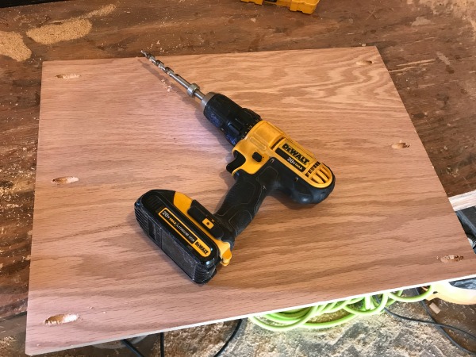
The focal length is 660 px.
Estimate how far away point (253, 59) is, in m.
0.968
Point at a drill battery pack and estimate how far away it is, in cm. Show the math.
Location: (181, 232)
Edges: (146, 193), (215, 272)
Apparent span = √((215 − 146)² + (272 − 193)²) = 105 px
Real span ≈ 12.1 cm
Depth = focal length × real span / apparent span = 660 × 12.1 / 105 = 76.1 cm
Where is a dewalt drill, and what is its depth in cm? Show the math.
Location: (243, 198)
Edges: (166, 254), (282, 132)
Apparent span = √((282 − 166)² + (254 − 132)²) = 168 px
Real span ≈ 20.7 cm
Depth = focal length × real span / apparent span = 660 × 20.7 / 168 = 81.3 cm
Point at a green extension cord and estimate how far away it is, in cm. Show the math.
Location: (331, 308)
Edges: (248, 319), (432, 292)
Apparent span = √((432 − 248)² + (319 − 292)²) = 186 px
Real span ≈ 30.8 cm
Depth = focal length × real span / apparent span = 660 × 30.8 / 186 = 109.3 cm
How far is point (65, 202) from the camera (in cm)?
81.0
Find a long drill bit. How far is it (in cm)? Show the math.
Location: (176, 77)
Edges: (141, 50), (202, 97)
Apparent span = √((202 − 141)² + (97 − 50)²) = 77 px
Real span ≈ 10.3 cm
Depth = focal length × real span / apparent span = 660 × 10.3 / 77 = 88.3 cm
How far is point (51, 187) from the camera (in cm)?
81.9
